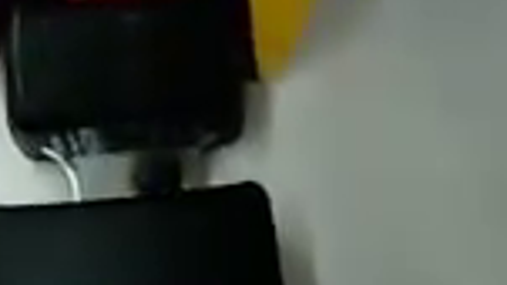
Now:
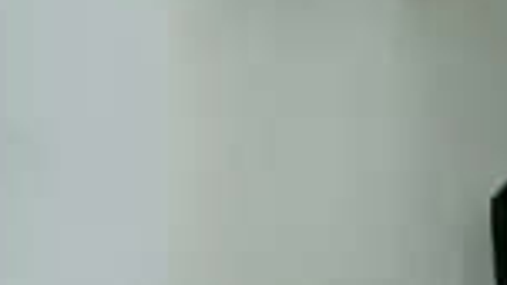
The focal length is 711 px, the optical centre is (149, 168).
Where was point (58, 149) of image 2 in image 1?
out of view
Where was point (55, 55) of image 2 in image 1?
out of view
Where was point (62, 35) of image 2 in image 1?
out of view
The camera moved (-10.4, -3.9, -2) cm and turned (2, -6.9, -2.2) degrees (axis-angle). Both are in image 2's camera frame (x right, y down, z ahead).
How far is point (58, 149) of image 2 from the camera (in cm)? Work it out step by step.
Match in image 1: out of view, so can't triangulate
Depth: about 22.2 cm
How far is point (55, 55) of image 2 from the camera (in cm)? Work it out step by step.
Match in image 1: out of view, so can't triangulate
Depth: about 23.8 cm
